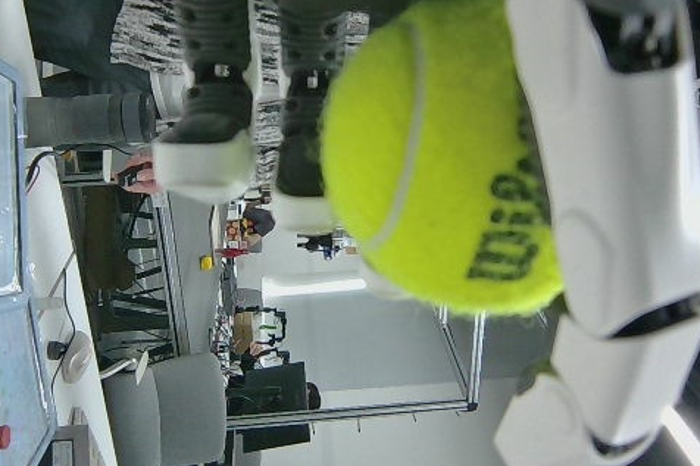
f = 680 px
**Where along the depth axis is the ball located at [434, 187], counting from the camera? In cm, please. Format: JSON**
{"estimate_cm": 10.5}

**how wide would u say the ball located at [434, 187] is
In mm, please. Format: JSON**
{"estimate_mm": 35}

